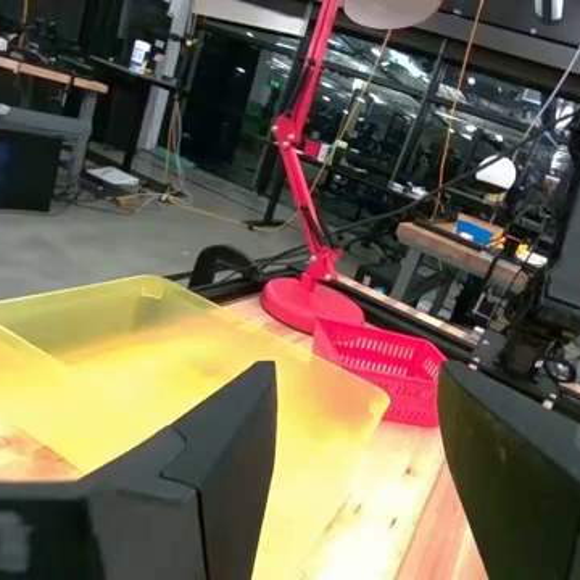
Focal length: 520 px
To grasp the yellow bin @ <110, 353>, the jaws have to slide left.
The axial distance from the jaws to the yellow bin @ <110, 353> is 30.8 centimeters.
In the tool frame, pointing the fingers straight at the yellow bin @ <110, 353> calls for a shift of 18.6 centimeters left and 14.4 centimeters down.
